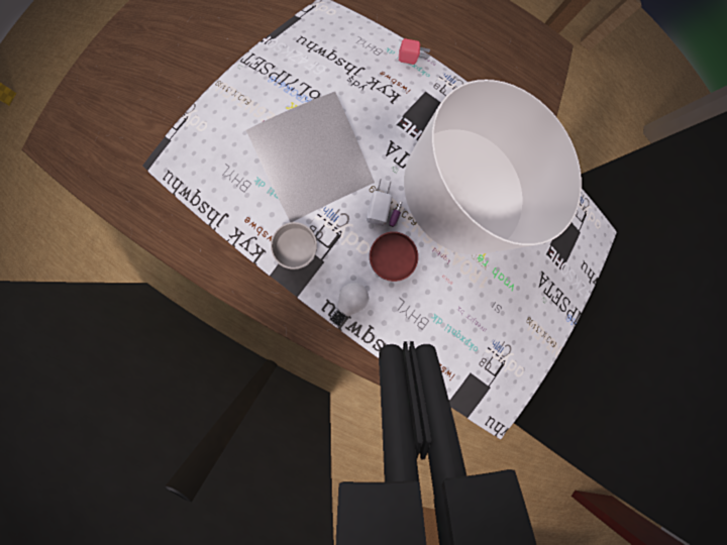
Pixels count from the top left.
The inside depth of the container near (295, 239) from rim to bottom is 2.3 centimetres.
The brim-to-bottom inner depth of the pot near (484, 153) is 12.4 centimetres.
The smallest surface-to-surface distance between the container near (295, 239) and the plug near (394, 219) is 9.2 centimetres.
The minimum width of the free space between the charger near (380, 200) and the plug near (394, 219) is 0.4 centimetres.
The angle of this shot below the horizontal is 84 deg.
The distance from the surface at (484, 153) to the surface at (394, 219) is 17.3 centimetres.
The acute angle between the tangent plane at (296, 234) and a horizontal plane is 1 deg.
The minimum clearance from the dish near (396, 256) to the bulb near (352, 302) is 2.2 centimetres.
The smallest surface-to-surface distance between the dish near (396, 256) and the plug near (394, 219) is 0.7 centimetres.
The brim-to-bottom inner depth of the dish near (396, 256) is 1.0 centimetres.
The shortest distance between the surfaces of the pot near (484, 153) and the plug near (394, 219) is 0.7 centimetres.
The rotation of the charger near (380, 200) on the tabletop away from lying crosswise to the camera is 77 deg.
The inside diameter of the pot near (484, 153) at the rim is 18.3 centimetres.
